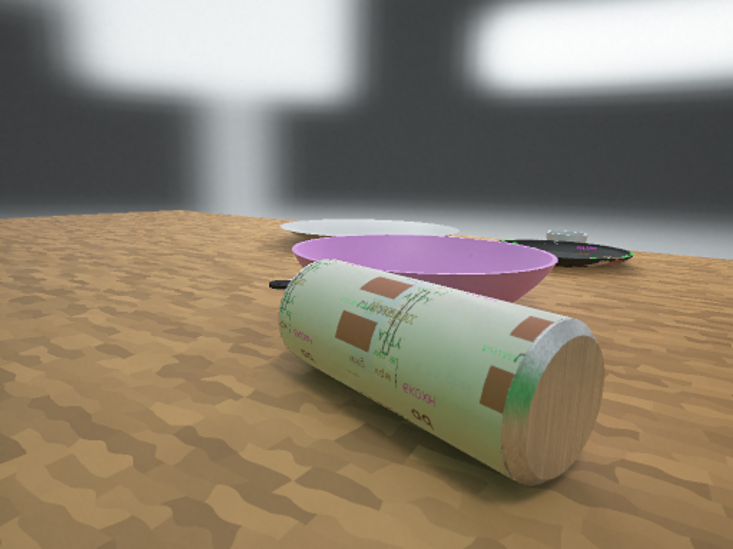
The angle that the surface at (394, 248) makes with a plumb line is 36 deg.
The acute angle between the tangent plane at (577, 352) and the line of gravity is 0 deg.
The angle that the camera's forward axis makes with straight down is 79 deg.
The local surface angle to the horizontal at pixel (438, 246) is 56 deg.
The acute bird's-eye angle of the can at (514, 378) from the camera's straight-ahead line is 39 deg.
